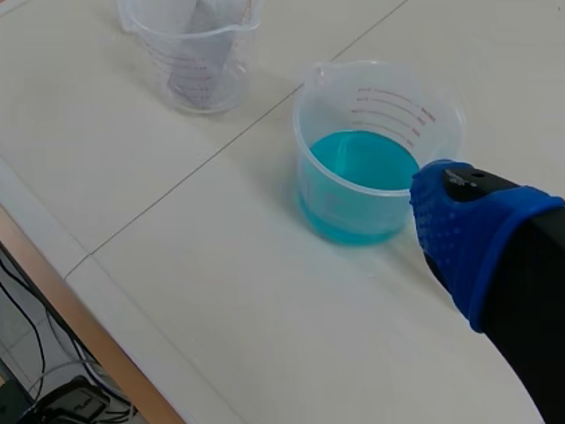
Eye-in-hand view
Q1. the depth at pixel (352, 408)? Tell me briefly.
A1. The depth is 29.6cm.

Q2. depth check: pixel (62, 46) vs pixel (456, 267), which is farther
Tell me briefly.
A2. Looks like pixel (62, 46).

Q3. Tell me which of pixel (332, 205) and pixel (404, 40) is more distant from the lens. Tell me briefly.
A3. Pixel (404, 40), it's more distant.

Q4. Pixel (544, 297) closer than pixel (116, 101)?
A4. Yes.

